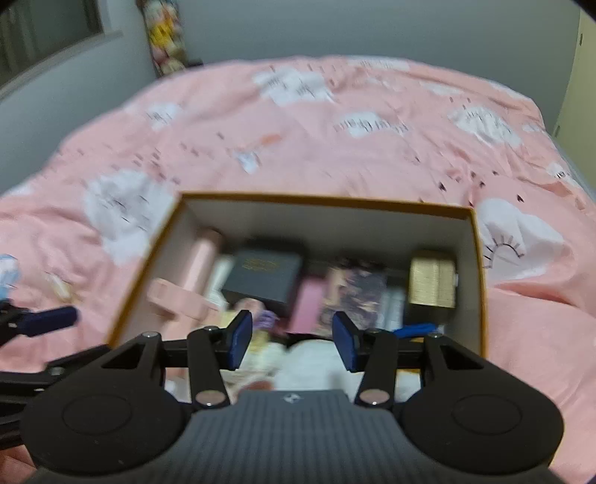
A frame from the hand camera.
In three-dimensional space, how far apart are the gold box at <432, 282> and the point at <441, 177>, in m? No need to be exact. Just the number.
0.19
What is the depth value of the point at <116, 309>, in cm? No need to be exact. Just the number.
32
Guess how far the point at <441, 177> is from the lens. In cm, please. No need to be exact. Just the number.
35
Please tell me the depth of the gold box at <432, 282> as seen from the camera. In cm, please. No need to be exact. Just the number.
24
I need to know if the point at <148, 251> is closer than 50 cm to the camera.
yes
